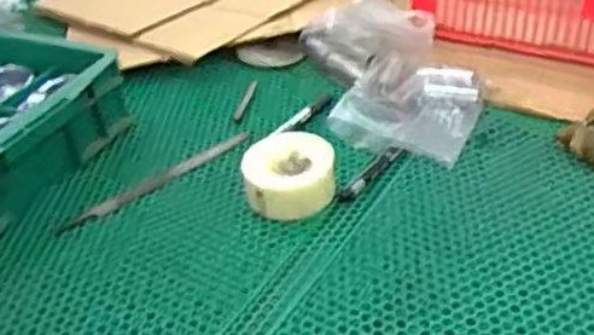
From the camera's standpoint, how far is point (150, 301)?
66.4 cm

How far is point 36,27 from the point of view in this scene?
1.203m

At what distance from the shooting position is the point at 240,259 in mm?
692

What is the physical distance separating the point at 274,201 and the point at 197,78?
0.981 feet

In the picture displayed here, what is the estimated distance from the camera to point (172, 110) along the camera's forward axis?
0.913m

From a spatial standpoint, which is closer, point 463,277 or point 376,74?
point 463,277

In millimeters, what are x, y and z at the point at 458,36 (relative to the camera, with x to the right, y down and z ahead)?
(227, -183, 954)

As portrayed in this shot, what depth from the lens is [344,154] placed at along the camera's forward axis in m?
0.828

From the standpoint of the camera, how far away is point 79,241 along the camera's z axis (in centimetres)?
74.3

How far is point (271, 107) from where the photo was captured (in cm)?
93.2

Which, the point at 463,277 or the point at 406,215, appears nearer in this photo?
the point at 463,277

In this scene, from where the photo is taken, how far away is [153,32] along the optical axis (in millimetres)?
1089

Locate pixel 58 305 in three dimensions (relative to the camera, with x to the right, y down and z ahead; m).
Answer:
(-0.218, 0.126, 0.664)

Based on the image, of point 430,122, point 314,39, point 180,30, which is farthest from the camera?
point 180,30

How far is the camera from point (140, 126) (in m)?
0.886

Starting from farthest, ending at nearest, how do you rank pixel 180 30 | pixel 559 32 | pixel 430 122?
1. pixel 180 30
2. pixel 559 32
3. pixel 430 122

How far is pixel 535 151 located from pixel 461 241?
173mm

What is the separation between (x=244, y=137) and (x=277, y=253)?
222mm

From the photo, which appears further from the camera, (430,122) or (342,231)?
(430,122)

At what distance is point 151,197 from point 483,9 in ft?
1.673

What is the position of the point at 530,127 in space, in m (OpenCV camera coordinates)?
(0.278, -0.047, 0.805)

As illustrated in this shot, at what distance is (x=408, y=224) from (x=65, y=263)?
343mm

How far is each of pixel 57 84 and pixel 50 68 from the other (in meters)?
0.032
